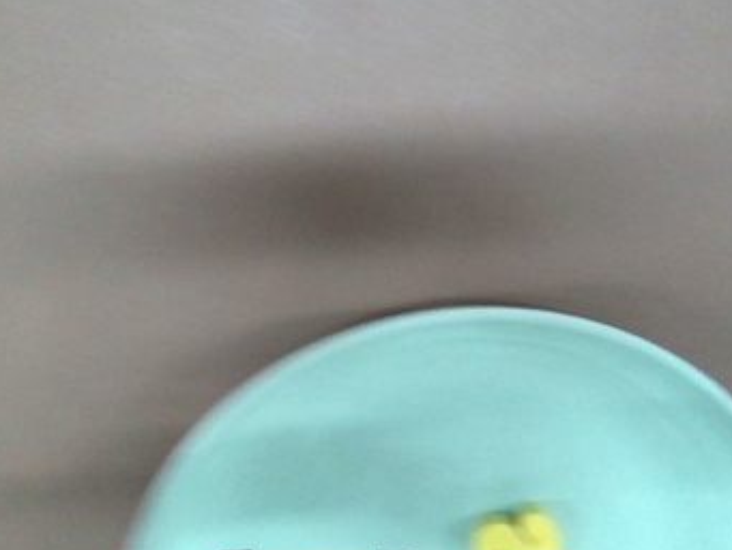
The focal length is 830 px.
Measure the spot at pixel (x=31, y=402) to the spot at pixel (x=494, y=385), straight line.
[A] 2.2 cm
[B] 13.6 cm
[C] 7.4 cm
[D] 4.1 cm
[B]
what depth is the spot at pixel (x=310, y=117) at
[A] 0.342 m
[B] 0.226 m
[B]
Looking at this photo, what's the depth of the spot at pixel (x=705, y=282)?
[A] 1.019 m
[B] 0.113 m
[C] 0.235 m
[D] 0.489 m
[C]
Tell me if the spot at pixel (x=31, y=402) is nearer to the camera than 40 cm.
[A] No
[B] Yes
[B]
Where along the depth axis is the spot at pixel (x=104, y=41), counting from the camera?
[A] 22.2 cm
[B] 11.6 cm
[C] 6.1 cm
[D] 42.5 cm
[A]
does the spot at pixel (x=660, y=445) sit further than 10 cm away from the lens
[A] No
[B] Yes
[B]
